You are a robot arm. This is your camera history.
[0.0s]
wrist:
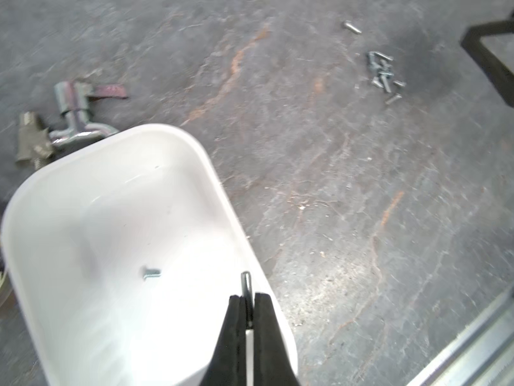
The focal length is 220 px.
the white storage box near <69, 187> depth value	18.6cm
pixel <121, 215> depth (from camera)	22.2cm
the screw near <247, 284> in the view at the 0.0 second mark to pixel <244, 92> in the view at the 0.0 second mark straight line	23.9cm
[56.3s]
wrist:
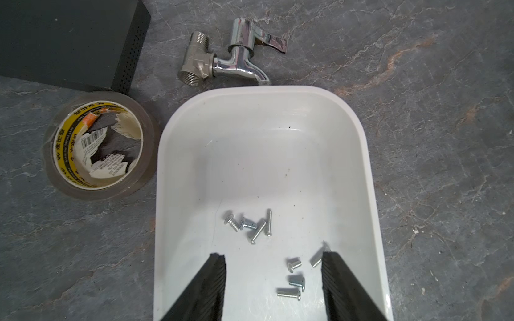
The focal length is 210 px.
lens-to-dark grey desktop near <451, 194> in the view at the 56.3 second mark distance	22.0cm
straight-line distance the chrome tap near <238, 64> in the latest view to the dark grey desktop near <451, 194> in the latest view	27.4cm
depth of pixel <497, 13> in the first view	35.6cm
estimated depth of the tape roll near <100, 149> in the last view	22.3cm
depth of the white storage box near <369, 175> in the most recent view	15.7cm
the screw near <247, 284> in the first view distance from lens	8.2cm
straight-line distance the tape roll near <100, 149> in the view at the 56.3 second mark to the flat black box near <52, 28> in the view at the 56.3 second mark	12.1cm
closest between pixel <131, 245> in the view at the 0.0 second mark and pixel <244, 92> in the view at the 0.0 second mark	pixel <131, 245> in the view at the 0.0 second mark
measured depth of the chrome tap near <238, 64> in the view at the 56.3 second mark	21.7cm
